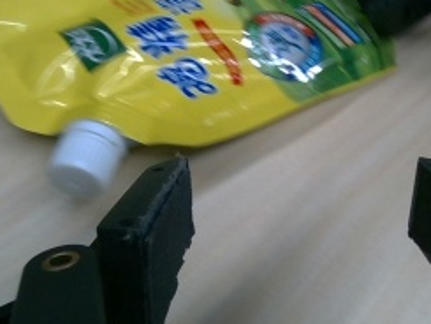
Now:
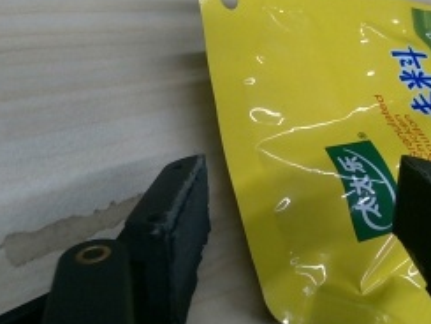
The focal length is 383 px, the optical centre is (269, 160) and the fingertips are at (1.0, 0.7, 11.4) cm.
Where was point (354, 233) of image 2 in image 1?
[81, 69]
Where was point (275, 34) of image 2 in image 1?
out of view
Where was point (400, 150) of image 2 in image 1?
[123, 17]
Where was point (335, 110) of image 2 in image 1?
[67, 11]
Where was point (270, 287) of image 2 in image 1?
[13, 111]
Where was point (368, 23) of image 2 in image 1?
out of view
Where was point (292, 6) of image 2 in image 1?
out of view
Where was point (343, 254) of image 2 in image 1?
[76, 84]
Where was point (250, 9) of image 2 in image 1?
out of view
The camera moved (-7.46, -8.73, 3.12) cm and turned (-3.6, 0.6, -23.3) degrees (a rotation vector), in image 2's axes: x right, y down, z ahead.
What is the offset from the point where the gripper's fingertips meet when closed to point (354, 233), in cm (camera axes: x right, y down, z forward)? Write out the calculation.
In image 1: (81, 69)
Lens distortion: small
Without the rotation = (81, 69) rotated by (3.6, -0.6, 23.3) degrees = (129, -27)
Shift in y = -27 − 233 = -260 px
Pixels from centre = -27 − 160 = -187 px
Depth = (focal length × move down − pixels from centre × move ahead) / shift = (383 × (-8.73) − (-187) × 3.12) / (-260) = (-3343.59 − (-583.44)) / (-260) = -2760.15 / (-260) = 10.6 cm
Right of the camera = (x − centre x) × depth / focal length = (354 − 269) × 10.6 / 383 = 2.4 cm
Down from the camera = (y − centre y) × depth / focal length = (233 − 160) × 10.6 / 383 = 2.0 cm
From the fingertips = (right, down, depth) − fingertips = (2.4, 2.0, 10.6) − (1.0, 0.7, 11.4) = (1.4, 1.3, -0.8) cm
If I closed now, would that point be between the fingertips? yes
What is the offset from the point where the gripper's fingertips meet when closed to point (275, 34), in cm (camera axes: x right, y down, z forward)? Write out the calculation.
In image 1: out of view, so can't triangulate
Estimated depth ≈ 12.5 cm
Right of the camera = (x − centre x) × depth / focal length = (275 − 269) × 12.5 / 383 = 0.2 cm
Down from the camera = (y − centre y) × depth / focal length = (34 − 160) × 12.5 / 383 = -4.1 cm
From the fingertips = (right, down, depth) − fingertips = (0.2, -4.1, 12.5) − (1.0, 0.7, 11.4) = (-0.8, -4.8, 1.1) cm
If I closed now, would that point be between the fingertips? no
